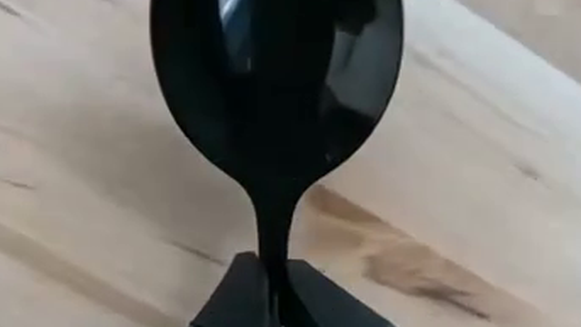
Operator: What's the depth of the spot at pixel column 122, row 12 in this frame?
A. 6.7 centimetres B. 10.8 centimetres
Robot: B
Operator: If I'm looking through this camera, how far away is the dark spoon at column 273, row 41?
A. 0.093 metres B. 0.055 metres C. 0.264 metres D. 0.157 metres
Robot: A
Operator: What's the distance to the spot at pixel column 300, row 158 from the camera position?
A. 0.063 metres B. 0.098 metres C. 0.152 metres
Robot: B
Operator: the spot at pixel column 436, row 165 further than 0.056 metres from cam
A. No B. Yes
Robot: B
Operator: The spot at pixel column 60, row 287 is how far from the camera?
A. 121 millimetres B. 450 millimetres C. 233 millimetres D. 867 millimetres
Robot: A
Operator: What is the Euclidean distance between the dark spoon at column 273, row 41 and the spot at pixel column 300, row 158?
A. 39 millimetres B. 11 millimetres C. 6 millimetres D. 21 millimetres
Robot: D
